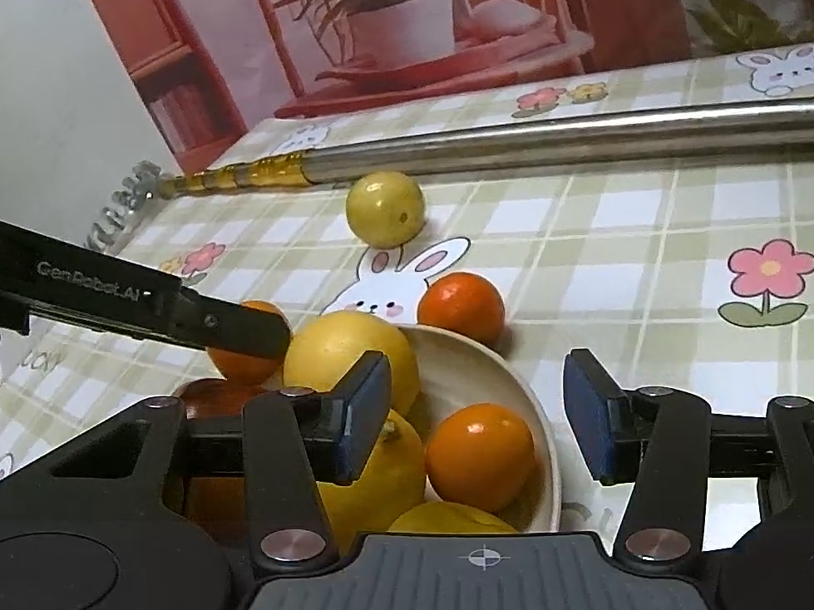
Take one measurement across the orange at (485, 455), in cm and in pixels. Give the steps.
Real size ≈ 3.7 cm
Edges: (428, 440), (533, 469)
Size in the image = √((533 - 428)² + (469 - 440)²) = 109 px
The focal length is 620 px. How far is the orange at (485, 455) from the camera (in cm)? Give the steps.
Distance from the camera = focal length × real size / size in the image = 620 × 3.7 / 109 = 21.0 cm
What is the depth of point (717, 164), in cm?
34.5
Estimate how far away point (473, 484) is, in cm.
19.2
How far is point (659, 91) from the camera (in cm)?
45.0
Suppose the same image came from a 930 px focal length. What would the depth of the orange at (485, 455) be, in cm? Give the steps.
Distance from the camera = focal length × real size / size in the image = 930 × 3.7 / 109 = 31.6 cm
